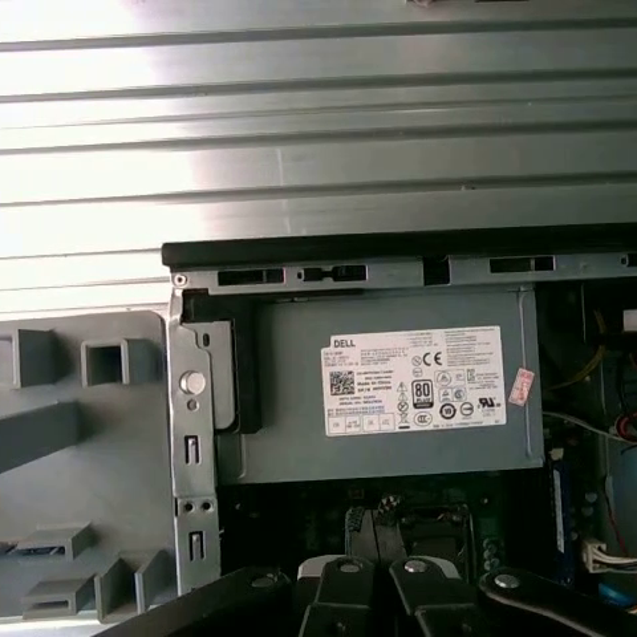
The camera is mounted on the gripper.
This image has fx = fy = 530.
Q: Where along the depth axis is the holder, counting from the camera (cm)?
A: About 31.9 cm
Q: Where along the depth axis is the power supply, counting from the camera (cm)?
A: About 22.4 cm
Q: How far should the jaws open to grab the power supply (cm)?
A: About 7.7 cm
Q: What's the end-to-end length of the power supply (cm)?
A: About 11.6 cm
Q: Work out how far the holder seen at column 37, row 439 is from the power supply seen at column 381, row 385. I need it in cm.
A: About 22.8 cm
